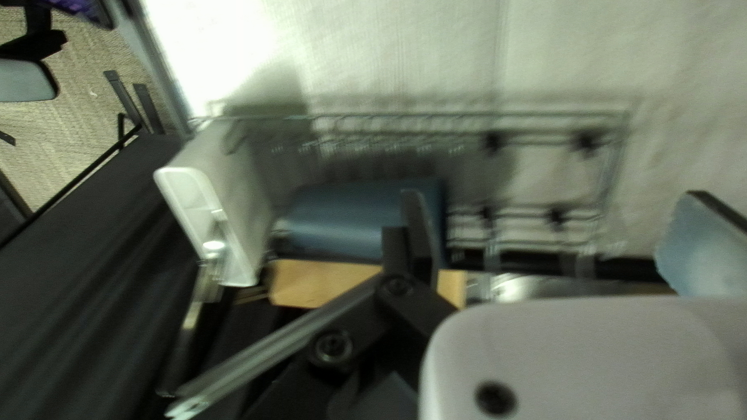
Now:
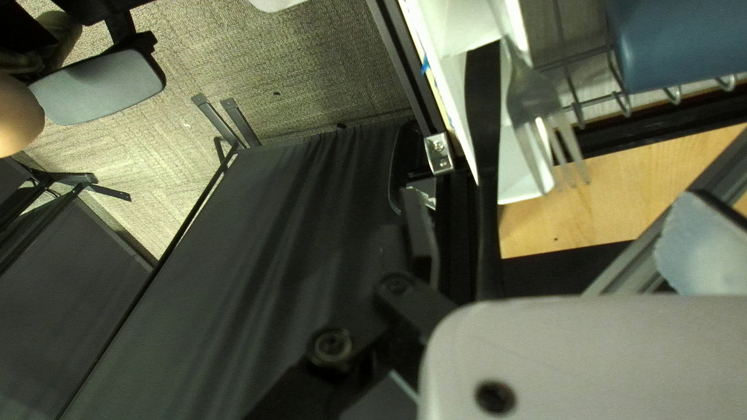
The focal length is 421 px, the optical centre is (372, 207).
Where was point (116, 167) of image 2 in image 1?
[6, 109]
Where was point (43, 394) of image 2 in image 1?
out of view
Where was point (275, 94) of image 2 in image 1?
hidden
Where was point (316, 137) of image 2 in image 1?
hidden
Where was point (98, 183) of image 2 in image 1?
out of view
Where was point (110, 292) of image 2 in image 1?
out of view
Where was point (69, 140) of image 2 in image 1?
out of view
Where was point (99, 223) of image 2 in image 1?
out of view
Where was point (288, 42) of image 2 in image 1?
hidden
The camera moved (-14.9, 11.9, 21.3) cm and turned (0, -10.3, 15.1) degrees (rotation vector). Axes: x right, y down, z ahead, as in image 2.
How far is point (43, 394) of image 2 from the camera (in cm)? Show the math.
Same point in image 1: out of view, so can't triangulate
Depth ≈ 150.0 cm
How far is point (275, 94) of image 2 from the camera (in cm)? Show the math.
Same point in image 1: hidden, so can't triangulate
Depth ≈ 136.8 cm
